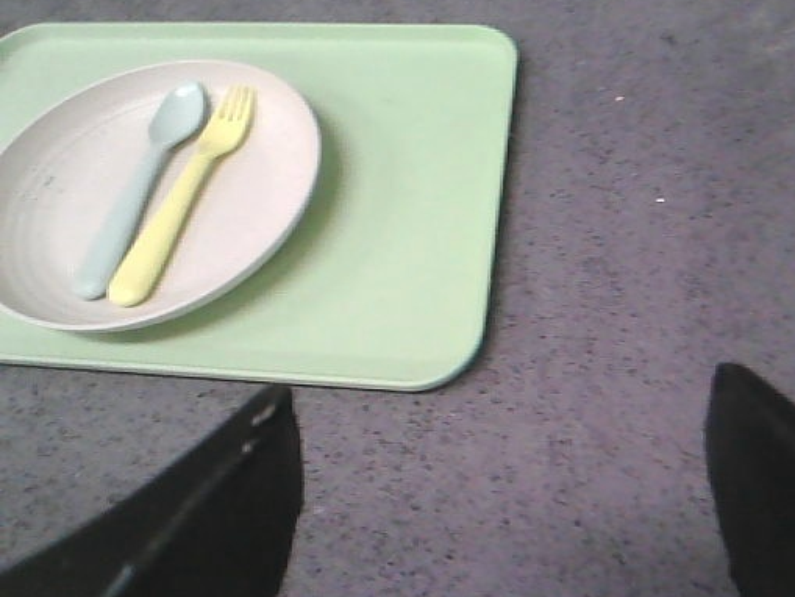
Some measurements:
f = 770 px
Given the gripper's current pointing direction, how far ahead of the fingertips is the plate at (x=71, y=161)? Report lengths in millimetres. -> 357
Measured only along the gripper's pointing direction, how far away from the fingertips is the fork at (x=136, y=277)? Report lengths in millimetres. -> 278
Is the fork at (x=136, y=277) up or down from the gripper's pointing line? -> down
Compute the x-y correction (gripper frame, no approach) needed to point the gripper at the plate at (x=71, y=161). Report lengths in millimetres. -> left: 265, then down: 62
